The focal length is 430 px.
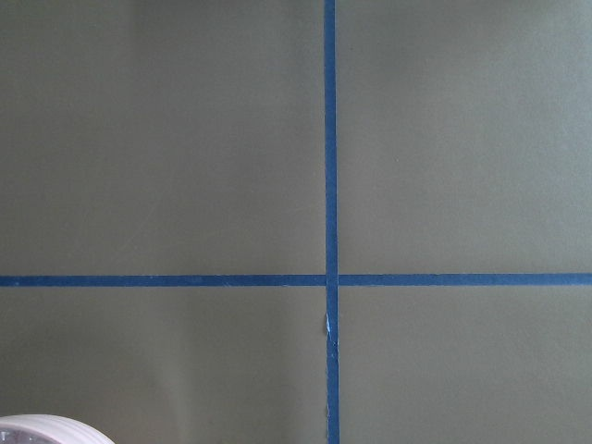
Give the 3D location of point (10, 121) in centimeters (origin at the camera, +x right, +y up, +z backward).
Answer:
(-27.5, 9.5, -41.0)

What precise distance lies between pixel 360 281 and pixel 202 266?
14.1 centimetres

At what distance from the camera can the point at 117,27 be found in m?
0.411

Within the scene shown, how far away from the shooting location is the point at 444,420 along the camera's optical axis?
358mm

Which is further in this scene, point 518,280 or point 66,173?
point 66,173

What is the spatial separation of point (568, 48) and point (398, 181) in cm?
19.4

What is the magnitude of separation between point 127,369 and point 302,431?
6.40 inches

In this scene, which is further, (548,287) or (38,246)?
(38,246)

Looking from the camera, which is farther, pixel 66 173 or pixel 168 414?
pixel 66 173

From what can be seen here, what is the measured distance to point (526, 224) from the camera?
0.369 m

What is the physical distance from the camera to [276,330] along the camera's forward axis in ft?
1.227

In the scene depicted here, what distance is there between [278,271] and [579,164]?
0.278 metres

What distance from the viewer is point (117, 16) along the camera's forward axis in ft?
1.354

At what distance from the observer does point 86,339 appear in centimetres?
38.4

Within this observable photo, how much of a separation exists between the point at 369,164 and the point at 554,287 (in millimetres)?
189

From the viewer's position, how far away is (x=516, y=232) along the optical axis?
0.369m

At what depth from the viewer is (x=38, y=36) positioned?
16.40 inches

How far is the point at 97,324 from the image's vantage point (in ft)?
1.263

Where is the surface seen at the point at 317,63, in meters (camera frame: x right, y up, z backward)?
(0.019, 0.145, -0.395)

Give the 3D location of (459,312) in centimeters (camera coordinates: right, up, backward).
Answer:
(13.9, -7.8, -36.6)

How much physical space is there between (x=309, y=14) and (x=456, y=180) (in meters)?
0.205
